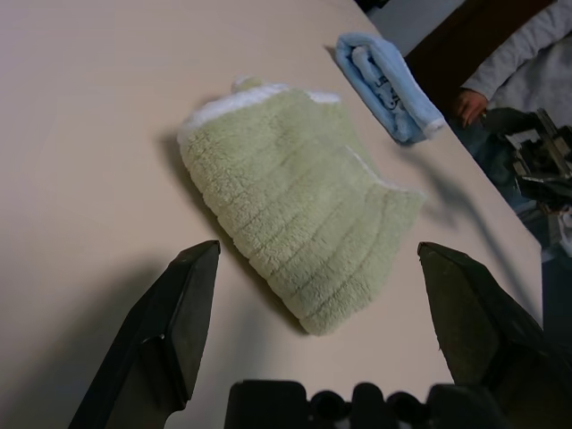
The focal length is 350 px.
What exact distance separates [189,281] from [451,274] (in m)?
0.072

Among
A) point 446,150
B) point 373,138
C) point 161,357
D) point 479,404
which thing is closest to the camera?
point 479,404

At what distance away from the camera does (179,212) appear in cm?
16.5

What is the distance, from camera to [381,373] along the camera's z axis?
0.195 m

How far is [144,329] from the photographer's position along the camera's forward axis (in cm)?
8.2

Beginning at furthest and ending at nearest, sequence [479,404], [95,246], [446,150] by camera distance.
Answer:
1. [446,150]
2. [95,246]
3. [479,404]

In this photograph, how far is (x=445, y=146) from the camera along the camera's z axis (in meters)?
0.589

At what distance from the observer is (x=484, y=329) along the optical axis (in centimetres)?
8.0

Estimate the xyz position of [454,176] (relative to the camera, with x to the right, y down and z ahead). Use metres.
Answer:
(0.248, -0.061, 0.518)

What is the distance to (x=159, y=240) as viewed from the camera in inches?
5.90

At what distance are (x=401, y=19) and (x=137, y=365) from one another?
2244 millimetres

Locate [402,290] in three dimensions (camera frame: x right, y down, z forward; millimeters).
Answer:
(84, 52, 253)

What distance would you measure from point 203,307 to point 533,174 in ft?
1.166

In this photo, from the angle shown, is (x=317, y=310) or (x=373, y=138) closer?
(x=317, y=310)

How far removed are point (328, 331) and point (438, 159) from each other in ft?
1.370

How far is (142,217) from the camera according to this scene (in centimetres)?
15.0

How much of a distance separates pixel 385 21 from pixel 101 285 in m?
2.222

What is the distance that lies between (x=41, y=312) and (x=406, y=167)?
0.375 metres

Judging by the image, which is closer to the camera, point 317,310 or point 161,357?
point 161,357

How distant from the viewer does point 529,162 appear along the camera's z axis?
1.147ft

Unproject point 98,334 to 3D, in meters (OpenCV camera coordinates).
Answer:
(-0.062, 0.039, 0.117)

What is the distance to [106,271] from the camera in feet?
0.423
